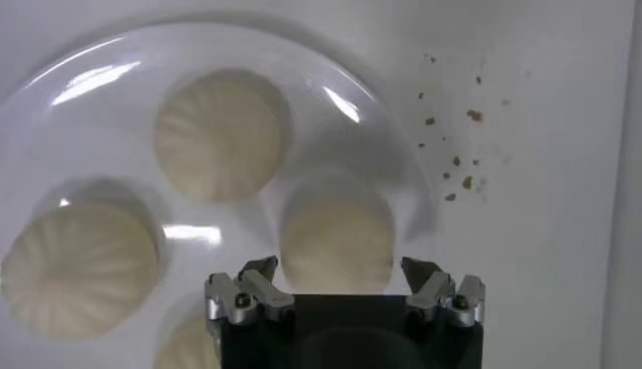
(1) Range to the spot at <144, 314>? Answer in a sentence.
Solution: Relative to the camera, the spot at <144, 314> sits at a depth of 23.0 cm.
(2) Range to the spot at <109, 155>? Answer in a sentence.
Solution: Relative to the camera, the spot at <109, 155> sits at a depth of 21.9 cm.
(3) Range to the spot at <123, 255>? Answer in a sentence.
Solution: Relative to the camera, the spot at <123, 255> sits at a depth of 19.8 cm.
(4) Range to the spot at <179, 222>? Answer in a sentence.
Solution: Relative to the camera, the spot at <179, 222> sits at a depth of 23.3 cm.
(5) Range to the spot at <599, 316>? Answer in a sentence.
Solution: Relative to the camera, the spot at <599, 316> sits at a depth of 30.5 cm.
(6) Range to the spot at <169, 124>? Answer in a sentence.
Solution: Relative to the camera, the spot at <169, 124> sits at a depth of 22.4 cm.
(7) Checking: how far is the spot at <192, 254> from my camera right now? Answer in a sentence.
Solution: The depth at the spot at <192, 254> is 23.6 cm.
